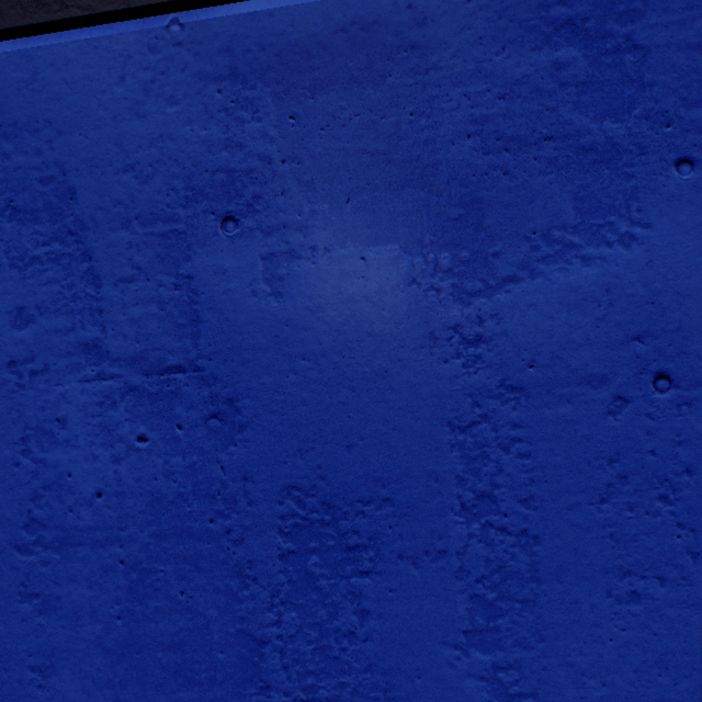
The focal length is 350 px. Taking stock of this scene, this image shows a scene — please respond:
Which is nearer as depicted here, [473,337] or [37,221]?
[473,337]

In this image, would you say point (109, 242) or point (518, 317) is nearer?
point (518, 317)

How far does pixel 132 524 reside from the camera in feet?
2.85

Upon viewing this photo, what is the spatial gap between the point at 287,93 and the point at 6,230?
78 cm

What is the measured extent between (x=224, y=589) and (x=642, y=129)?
145cm

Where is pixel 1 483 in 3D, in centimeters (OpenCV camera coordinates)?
(-88, 33, 89)

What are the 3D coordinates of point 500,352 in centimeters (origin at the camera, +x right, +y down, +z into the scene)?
(35, 0, 81)

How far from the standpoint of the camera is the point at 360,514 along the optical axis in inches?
33.0

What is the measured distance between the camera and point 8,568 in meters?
0.89

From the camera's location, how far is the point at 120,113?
85 cm

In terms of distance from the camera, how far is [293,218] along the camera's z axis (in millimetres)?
835

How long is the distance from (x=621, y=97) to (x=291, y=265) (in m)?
0.84

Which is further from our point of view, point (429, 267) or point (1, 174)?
point (1, 174)

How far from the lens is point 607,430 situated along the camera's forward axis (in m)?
0.80

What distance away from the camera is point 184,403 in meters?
0.86

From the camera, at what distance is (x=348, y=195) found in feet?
2.71

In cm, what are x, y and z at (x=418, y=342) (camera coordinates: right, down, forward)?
(16, -2, 82)

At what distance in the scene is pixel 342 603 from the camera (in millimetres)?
843

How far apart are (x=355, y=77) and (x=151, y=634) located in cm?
144

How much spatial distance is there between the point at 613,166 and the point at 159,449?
1.25 m

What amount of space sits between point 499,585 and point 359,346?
25.5 inches
